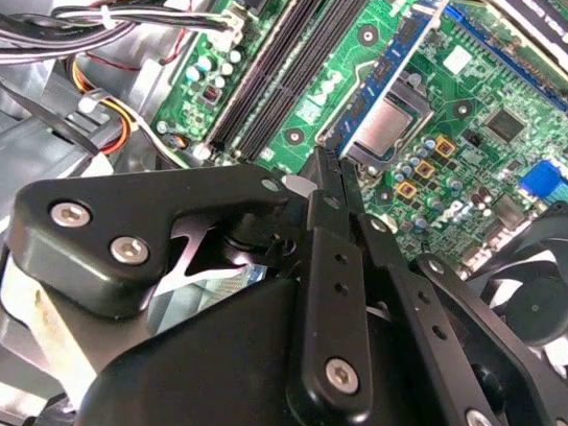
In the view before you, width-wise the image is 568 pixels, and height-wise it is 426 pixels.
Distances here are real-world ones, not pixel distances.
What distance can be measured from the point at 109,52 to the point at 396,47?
0.18 metres

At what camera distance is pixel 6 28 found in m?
0.17

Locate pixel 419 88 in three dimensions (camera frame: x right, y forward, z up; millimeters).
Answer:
(81, 244, 75)

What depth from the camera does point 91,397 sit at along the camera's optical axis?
0.06 meters

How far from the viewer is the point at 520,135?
0.26m

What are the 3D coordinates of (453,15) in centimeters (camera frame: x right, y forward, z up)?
(9.0, 21.2, 10.5)

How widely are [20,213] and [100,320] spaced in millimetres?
23

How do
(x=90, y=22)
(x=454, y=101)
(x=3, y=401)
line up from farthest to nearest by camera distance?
(x=454, y=101)
(x=3, y=401)
(x=90, y=22)

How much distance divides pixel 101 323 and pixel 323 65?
8.17 inches

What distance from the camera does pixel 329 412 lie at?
0.06m

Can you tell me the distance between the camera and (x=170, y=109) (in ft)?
0.86

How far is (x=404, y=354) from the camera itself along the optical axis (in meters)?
0.09

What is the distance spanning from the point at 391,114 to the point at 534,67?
80 millimetres

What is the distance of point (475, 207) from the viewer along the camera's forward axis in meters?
0.28

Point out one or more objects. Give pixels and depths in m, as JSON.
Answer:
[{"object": "processor socket", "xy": [382, 135], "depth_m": 0.256}]

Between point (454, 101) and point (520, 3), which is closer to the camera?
point (520, 3)

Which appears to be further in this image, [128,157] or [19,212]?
[128,157]

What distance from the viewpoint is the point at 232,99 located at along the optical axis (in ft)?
0.80
